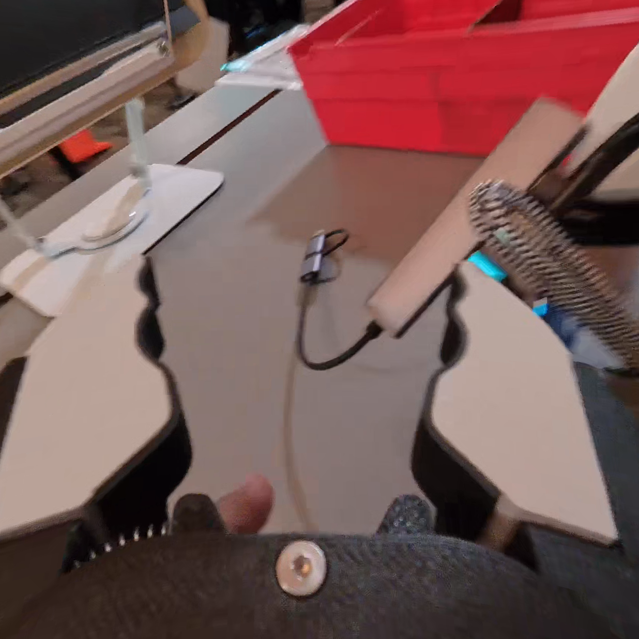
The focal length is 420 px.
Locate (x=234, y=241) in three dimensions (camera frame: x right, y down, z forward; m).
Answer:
(-0.076, -0.070, 0.365)

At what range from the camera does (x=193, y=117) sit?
2.005ft

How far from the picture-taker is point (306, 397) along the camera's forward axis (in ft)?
0.80

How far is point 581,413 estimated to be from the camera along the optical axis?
3.01 inches

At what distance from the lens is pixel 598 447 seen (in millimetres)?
71

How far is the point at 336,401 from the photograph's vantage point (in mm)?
237

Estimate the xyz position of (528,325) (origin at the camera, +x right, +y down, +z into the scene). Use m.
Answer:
(0.047, 0.001, 0.095)

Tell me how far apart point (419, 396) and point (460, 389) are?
0.15 metres

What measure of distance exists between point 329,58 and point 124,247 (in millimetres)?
260

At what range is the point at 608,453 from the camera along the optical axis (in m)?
0.07

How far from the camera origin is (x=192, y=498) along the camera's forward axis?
6.3 centimetres

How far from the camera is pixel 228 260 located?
13.75 inches

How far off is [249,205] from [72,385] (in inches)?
13.51

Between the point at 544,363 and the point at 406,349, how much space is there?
0.16 m

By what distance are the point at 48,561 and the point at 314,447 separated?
0.570 ft

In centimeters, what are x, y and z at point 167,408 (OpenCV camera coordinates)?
(-2.8, 1.6, 7.6)

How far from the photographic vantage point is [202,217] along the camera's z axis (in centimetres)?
40.6
